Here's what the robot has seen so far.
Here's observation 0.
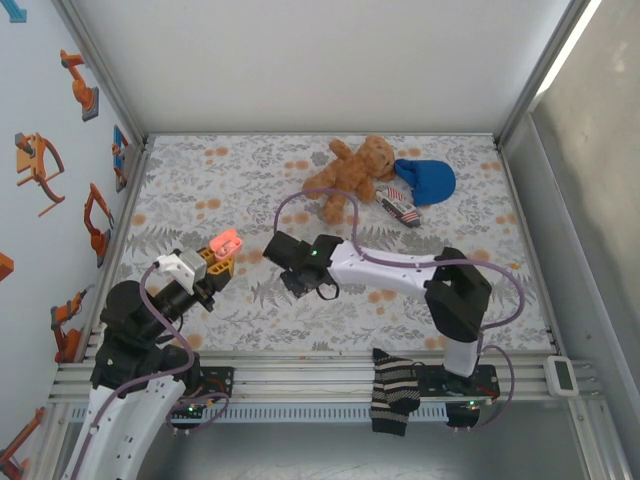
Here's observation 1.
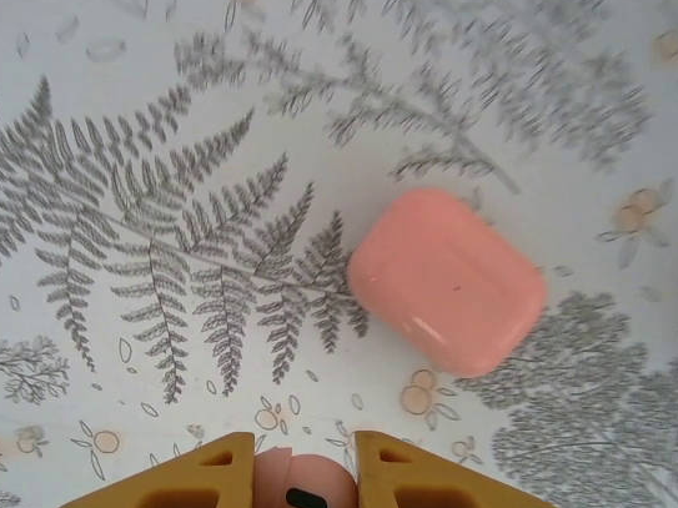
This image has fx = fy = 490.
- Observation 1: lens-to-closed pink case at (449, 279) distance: 15 cm
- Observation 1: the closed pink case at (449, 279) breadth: 6 cm
